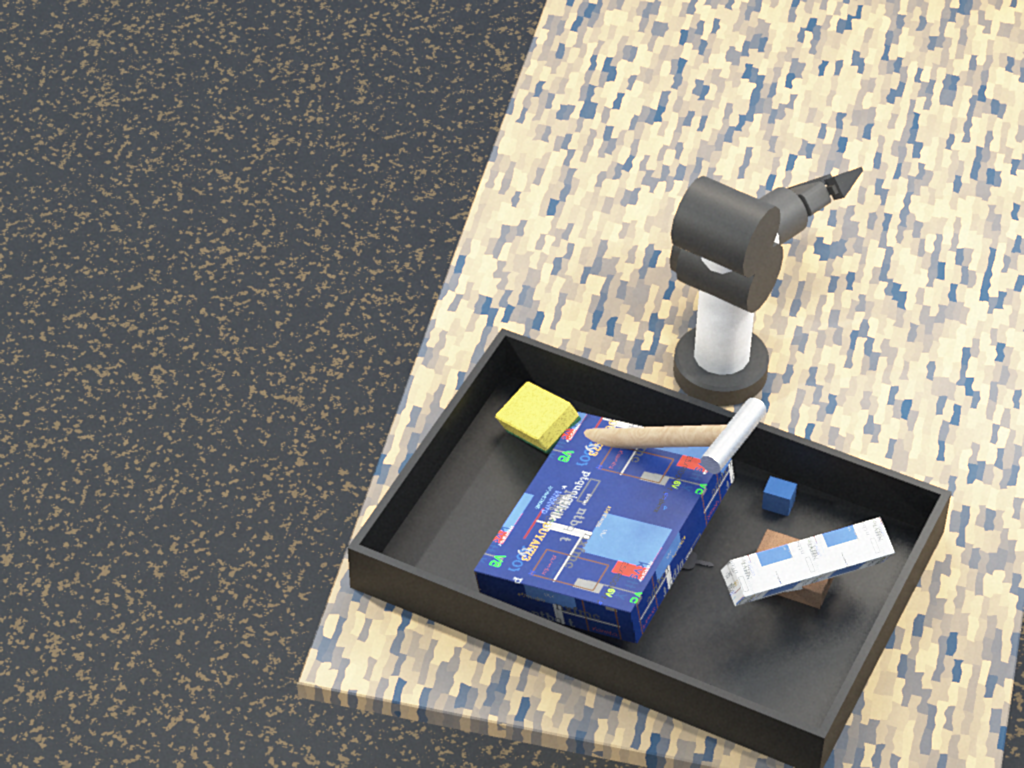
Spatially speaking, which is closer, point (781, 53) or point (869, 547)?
point (869, 547)

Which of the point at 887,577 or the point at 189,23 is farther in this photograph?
the point at 189,23

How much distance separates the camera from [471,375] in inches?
132.16

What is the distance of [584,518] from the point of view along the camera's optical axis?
10.511 ft

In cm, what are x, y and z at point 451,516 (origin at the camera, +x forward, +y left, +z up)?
(329.6, 7.3, -16.1)

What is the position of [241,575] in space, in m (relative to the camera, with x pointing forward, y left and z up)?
(4.337, 0.432, -0.306)

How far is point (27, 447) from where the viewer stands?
4.520m

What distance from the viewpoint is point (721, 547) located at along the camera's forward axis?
3.265 m

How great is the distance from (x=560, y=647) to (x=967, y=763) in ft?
1.564

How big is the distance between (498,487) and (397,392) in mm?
1298

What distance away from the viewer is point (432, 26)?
5.265 meters

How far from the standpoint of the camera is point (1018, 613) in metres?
3.202

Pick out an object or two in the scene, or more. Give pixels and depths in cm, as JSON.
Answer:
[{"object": "box", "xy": [807, 561], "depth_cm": 312.6}, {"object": "sponge", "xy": [537, 417], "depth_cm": 332.4}]

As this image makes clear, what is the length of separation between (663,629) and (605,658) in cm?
12.6

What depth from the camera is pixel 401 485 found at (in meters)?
3.239

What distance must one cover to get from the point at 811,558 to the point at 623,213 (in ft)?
2.343

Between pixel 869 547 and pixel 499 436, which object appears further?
pixel 499 436

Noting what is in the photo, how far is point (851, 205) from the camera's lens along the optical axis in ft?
12.061
